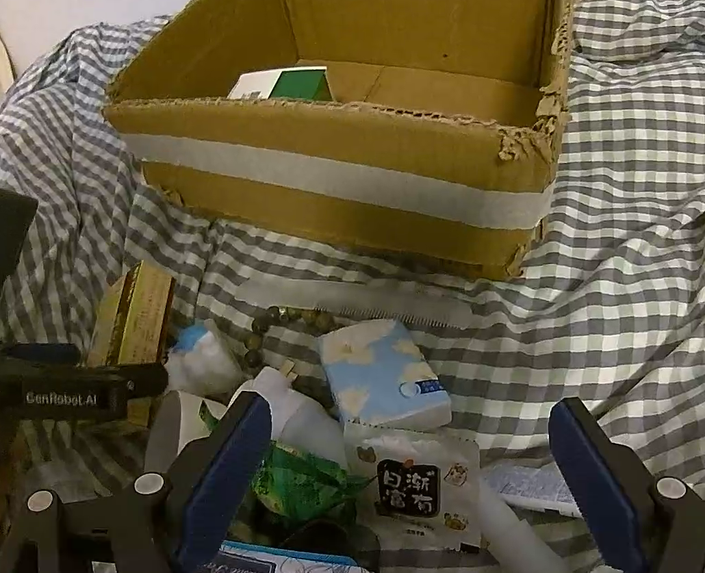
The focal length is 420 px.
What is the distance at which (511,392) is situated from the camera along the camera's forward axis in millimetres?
206

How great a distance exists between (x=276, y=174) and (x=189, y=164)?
0.220 feet

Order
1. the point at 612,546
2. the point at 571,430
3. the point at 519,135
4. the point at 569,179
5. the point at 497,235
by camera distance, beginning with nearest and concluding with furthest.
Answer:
the point at 612,546 < the point at 571,430 < the point at 519,135 < the point at 497,235 < the point at 569,179

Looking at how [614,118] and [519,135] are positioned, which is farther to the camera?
[614,118]

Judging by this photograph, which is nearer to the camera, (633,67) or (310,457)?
(310,457)

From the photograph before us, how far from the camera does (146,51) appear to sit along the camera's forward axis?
23.3cm

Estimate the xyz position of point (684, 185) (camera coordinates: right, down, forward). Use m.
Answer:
(0.259, -0.081, 0.251)

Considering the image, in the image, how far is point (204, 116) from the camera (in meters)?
0.200

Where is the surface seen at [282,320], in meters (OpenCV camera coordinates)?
(-0.044, 0.021, 0.261)

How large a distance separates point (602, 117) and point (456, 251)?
21.5cm

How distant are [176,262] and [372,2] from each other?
271 millimetres

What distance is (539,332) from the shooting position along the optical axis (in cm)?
22.0

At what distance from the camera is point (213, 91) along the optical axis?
0.304 metres

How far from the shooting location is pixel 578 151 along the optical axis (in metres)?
0.296

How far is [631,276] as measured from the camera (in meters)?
0.226

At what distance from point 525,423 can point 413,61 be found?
320 mm

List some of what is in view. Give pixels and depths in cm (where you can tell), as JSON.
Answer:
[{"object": "blue tissue pack", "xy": [385, 380], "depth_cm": 20.2}, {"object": "green wrapper", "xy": [301, 475], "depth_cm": 17.2}, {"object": "open cardboard box", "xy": [343, 113], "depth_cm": 16.8}, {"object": "clear comb", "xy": [356, 302]}, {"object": "white snack sachet", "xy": [419, 486], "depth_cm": 16.6}]

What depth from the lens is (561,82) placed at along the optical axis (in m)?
0.149
